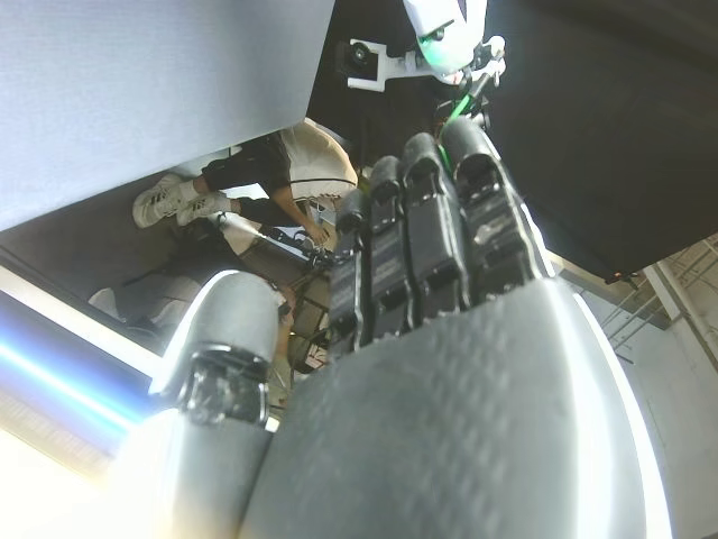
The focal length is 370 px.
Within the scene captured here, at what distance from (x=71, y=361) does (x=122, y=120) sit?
0.333 meters

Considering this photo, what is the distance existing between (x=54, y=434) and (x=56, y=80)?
40.5 cm

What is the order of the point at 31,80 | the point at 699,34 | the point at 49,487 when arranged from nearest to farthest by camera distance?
the point at 31,80 < the point at 49,487 < the point at 699,34

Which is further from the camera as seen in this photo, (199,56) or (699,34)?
(699,34)

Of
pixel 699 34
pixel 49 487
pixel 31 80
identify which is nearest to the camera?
pixel 31 80

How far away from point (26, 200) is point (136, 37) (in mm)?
182

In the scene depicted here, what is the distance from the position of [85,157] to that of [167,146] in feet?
0.378

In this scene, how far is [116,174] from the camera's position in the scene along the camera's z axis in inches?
15.92

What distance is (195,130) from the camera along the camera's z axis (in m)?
0.498

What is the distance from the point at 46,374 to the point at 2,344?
72 millimetres

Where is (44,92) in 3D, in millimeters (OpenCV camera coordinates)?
(-276, -158, 291)

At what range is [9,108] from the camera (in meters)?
0.271

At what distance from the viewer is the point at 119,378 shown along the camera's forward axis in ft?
1.700

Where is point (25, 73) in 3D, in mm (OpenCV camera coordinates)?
(-273, -162, 270)

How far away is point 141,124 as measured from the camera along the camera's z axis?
0.404 m

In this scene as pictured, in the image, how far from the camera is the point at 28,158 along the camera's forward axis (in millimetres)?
304

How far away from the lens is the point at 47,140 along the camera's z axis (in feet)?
1.026

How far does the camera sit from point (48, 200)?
0.341 m

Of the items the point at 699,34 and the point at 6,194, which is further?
the point at 699,34

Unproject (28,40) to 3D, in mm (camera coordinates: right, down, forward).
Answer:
(-262, -182, 261)

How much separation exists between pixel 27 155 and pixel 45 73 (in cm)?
6.9

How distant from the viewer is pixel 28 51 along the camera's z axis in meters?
0.264

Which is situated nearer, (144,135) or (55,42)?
(55,42)
